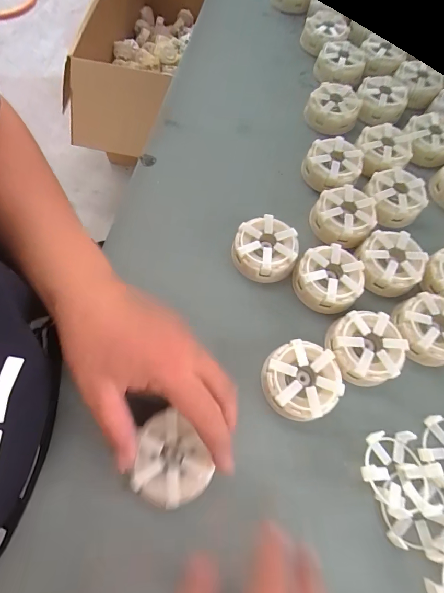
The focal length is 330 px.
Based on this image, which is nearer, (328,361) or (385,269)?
(328,361)

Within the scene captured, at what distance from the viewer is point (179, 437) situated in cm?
24.2

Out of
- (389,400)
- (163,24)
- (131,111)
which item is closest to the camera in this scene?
(389,400)

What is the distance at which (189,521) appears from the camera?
242 millimetres

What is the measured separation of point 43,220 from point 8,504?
0.621 feet

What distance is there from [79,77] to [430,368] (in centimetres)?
104.9

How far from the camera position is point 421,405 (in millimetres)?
279

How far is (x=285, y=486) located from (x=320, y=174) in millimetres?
296

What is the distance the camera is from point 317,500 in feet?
0.830

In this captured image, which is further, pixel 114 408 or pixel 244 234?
pixel 244 234

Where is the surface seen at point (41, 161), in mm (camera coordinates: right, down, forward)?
(-152, -113, 275)

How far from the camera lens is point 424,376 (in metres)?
0.289

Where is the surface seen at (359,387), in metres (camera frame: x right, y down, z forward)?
(0.117, 0.078, 0.281)

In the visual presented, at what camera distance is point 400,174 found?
334 mm

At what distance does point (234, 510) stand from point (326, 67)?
48.5 cm

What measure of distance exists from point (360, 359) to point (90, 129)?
1.105 metres

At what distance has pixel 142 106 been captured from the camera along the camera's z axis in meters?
0.893

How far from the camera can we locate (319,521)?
248mm

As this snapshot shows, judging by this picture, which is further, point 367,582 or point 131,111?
point 131,111

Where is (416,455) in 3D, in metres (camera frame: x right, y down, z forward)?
(0.155, 0.126, 0.261)

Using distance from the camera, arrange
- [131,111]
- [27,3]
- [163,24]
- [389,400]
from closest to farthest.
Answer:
[389,400] → [131,111] → [163,24] → [27,3]

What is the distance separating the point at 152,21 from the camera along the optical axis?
1.061m

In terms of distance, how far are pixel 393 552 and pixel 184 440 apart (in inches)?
6.77
